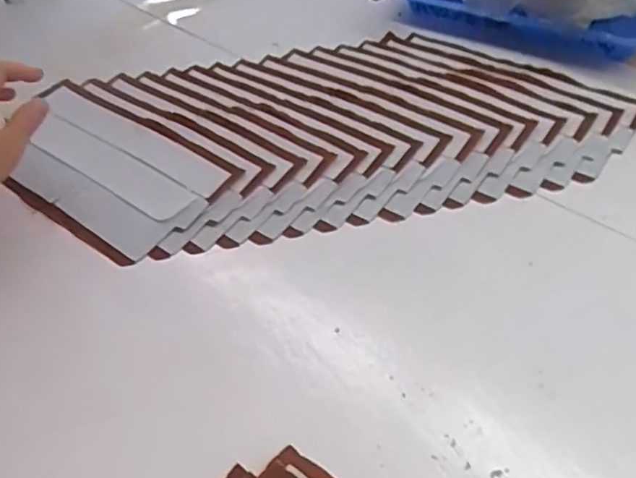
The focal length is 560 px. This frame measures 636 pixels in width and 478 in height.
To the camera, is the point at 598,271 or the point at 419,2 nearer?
the point at 598,271

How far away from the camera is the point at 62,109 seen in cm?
57.5

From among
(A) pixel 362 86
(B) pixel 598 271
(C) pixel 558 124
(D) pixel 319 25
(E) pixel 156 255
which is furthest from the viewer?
(D) pixel 319 25

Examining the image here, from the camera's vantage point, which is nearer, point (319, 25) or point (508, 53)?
point (508, 53)

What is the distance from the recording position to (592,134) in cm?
48.8

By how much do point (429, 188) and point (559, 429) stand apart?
0.690 ft

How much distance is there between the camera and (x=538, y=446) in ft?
1.083

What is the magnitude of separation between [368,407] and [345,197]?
0.590ft

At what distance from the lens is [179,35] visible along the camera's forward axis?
0.711m

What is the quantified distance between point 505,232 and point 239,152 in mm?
241

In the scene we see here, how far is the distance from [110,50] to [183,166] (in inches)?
13.64

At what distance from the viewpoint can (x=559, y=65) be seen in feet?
1.801

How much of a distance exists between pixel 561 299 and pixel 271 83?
1.162ft

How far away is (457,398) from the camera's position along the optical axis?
0.355 m

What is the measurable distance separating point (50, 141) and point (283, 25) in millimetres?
397

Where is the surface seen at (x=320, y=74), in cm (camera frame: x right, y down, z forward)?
(0.3, -16.7, 57.0)

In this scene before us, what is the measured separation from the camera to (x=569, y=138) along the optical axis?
19.17 inches

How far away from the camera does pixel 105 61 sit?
756 millimetres

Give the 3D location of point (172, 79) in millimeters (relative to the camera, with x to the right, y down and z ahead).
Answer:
(-154, -169, 599)

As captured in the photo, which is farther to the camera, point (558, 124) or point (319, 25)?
point (319, 25)

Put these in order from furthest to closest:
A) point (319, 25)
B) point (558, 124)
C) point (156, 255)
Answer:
1. point (319, 25)
2. point (558, 124)
3. point (156, 255)

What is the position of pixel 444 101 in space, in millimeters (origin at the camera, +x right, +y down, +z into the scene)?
(120, -130, 531)

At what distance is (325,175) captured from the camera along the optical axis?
1.573 ft
